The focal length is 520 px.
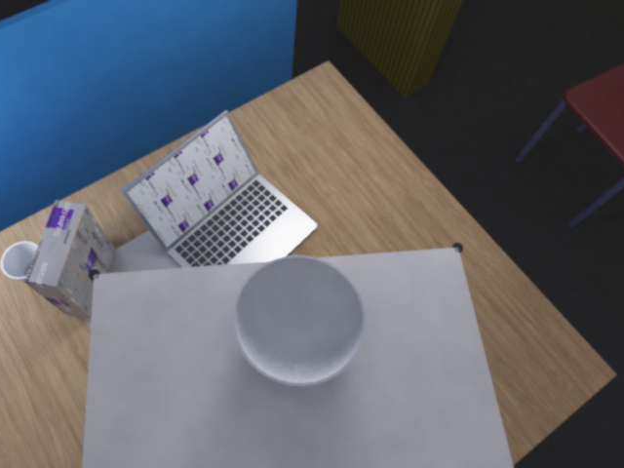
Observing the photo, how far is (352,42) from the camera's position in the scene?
2727 millimetres

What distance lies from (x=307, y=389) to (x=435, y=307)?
17.6 centimetres

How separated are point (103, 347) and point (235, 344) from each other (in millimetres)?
144

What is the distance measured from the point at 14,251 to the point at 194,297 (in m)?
0.71

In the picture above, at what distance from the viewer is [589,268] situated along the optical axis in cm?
230.2

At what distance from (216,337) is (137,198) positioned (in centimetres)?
60.7

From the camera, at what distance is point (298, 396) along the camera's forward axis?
55.3cm

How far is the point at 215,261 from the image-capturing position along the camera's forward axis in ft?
3.84

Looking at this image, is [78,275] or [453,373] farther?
[78,275]

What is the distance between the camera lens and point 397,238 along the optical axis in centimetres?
124.9

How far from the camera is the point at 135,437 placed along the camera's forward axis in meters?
0.52

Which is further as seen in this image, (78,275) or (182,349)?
(78,275)

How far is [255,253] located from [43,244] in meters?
0.45

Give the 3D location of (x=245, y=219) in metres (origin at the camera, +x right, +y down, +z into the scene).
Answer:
(-0.159, -0.033, 1.220)

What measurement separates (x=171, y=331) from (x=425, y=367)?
284 millimetres

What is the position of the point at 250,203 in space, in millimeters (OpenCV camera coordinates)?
(-150, -74, 1241)

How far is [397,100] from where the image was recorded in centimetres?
260.0

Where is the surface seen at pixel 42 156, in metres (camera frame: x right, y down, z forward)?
(-0.701, -0.201, 1.310)

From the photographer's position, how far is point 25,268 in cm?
113.3

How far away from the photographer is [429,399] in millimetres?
565

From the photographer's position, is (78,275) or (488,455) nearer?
(488,455)
